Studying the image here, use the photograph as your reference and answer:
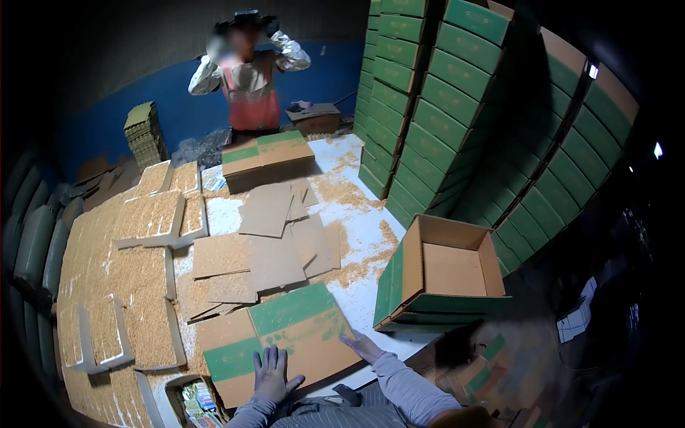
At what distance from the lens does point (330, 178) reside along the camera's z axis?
1.085 meters

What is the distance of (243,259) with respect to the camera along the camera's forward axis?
719 mm

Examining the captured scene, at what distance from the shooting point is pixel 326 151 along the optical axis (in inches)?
48.28

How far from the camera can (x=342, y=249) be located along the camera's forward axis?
814 millimetres

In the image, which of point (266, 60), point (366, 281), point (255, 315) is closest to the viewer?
point (255, 315)

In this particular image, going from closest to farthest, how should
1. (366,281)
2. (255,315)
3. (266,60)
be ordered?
(255,315) < (366,281) < (266,60)

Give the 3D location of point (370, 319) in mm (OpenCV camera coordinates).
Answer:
(122, 357, 649)

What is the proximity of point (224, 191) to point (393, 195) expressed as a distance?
0.784 meters

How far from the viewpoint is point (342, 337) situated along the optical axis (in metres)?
0.520

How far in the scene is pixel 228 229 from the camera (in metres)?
0.844

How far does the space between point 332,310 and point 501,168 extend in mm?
745

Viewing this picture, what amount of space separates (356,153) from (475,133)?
0.785 meters

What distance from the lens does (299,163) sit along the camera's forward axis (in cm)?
100.9

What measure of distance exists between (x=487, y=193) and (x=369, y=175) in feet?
1.773

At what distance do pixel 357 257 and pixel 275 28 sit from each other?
1.074 meters

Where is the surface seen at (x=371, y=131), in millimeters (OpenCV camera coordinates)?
(163, -334, 875)

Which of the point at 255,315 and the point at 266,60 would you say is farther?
the point at 266,60

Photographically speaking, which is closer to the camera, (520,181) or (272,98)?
(520,181)

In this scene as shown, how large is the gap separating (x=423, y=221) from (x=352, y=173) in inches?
27.05

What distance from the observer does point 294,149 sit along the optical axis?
1.010 m

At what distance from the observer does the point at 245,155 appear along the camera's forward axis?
961 millimetres

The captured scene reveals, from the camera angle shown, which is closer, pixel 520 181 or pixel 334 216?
pixel 520 181

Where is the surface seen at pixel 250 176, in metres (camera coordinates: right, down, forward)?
(-0.367, -0.150, 0.921)
